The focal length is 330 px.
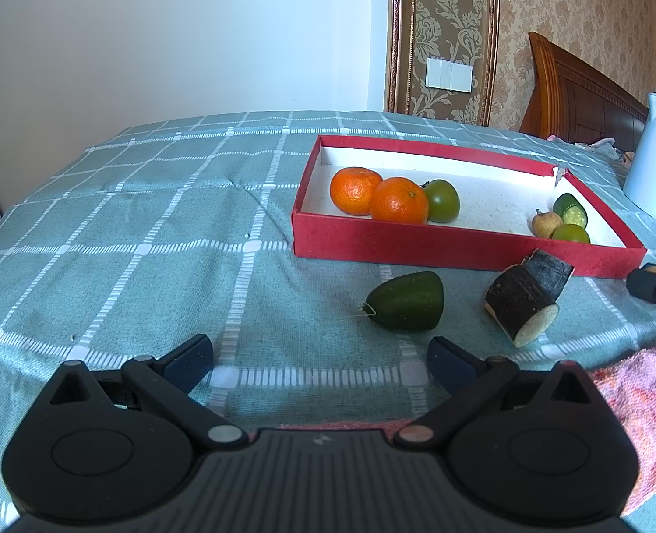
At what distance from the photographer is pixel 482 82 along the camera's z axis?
827 millimetres

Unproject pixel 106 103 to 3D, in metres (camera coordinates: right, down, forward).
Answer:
(-0.578, -0.425, 0.628)

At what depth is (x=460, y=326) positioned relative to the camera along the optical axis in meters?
0.168

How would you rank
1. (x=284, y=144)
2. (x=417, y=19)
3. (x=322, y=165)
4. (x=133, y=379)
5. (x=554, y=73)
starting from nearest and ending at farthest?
1. (x=133, y=379)
2. (x=322, y=165)
3. (x=284, y=144)
4. (x=417, y=19)
5. (x=554, y=73)

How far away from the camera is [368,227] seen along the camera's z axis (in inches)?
7.55

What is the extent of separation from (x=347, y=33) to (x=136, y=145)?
0.634 m

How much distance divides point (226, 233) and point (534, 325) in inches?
8.38

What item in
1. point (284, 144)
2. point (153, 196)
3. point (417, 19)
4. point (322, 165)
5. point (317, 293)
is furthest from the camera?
point (417, 19)

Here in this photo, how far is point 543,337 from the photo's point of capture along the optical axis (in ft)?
0.528

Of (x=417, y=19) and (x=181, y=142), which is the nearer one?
(x=181, y=142)

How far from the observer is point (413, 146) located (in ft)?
1.099

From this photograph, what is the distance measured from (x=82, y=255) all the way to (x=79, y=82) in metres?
0.740

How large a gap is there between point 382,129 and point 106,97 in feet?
2.320

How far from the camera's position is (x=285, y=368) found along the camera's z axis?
0.147 metres

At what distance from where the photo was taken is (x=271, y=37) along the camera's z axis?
0.675m

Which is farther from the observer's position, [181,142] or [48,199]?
[181,142]

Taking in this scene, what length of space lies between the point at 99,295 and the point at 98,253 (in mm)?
56

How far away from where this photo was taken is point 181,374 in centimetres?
10.7

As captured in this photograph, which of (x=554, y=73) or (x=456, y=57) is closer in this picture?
(x=456, y=57)

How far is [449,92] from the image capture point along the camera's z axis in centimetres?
82.0

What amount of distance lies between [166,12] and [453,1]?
777 mm

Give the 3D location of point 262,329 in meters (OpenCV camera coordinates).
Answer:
(-0.034, 0.033, 0.165)

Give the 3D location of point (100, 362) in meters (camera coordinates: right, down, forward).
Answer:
(-0.118, 0.051, 0.134)
